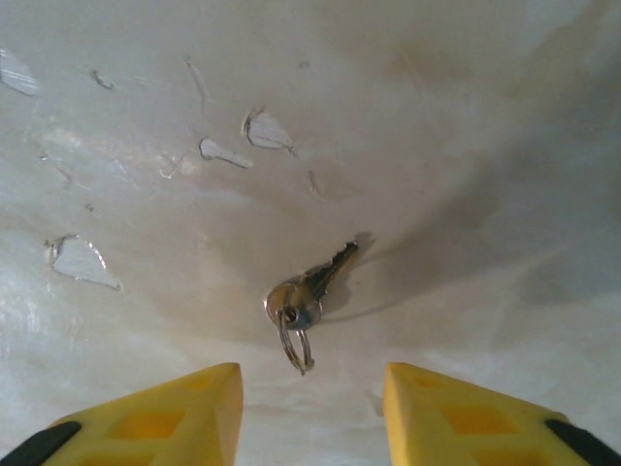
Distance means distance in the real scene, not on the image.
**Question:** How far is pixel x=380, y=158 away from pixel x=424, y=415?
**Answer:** roughly 4.8 cm

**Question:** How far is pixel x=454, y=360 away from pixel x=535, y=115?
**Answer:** roughly 6.6 cm

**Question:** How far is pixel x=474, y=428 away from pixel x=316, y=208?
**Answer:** roughly 5.3 cm

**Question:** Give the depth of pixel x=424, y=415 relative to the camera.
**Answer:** roughly 6.7 cm

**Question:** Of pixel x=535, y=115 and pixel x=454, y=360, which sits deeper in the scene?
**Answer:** pixel x=454, y=360

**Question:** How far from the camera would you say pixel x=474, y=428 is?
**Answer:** roughly 7.2 cm

